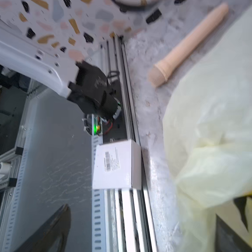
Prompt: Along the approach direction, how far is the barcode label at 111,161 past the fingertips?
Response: around 18.4 centimeters

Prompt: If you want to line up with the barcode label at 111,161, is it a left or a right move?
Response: left

